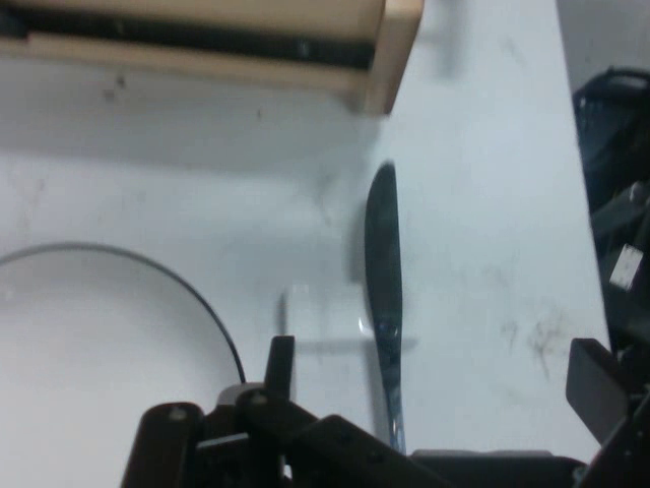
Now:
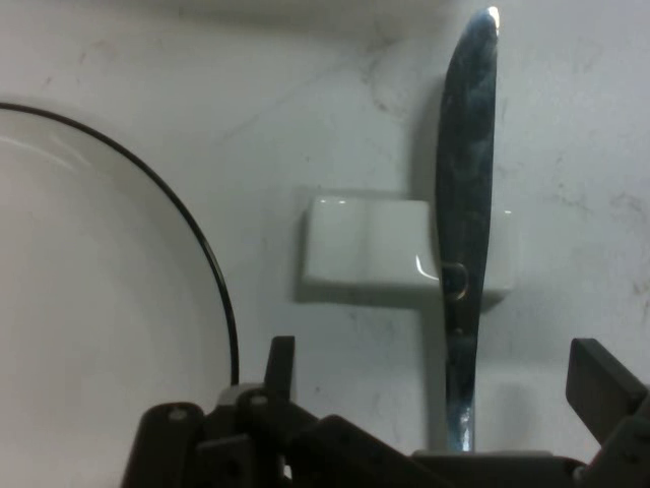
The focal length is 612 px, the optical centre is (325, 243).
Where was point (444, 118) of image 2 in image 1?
[367, 230]
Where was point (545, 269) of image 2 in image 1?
[443, 321]
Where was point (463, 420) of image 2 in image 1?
[397, 425]
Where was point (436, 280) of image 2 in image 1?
[372, 334]
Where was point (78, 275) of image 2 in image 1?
[134, 352]
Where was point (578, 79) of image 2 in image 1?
[453, 195]
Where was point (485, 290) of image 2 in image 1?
[403, 337]
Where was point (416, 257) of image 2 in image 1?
[359, 320]
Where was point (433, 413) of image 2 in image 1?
[378, 423]
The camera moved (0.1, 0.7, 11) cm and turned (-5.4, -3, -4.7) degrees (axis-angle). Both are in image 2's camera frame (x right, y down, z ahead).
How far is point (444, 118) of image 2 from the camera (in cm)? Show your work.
In image 1: (367, 230)
Lens distortion: small
Corrected for the turn = (367, 230) rotated by (5.4, 3, 4.7) degrees = (403, 177)
Parallax in y = 177 - 118 = 59 px
Pixels from centre = 177 - 243 = -66 px
Depth = (focal length * move down - pixels from centre * move ahead) / parallax = (612 * 0.7 - (-66) * 11) / 59 = (428.4 - (-726)) / 59 = 1154.4 / 59 = 19.6 cm
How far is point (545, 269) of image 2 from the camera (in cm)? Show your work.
In image 1: (443, 321)
Lens distortion: small
Corrected for the turn = (443, 321) rotated by (5.4, 3, 4.7) degrees = (471, 274)
Parallax in x = 471 - 545 = -74 px
Pixels from centre = 471 - 325 = 146 px
Depth = (focal length * move right - pixels from centre * move ahead) / parallax = (612 * 0.1 - 146 * 11) / (-74) = (61.2 - 1606) / (-74) = -1544.8 / (-74) = 20.9 cm
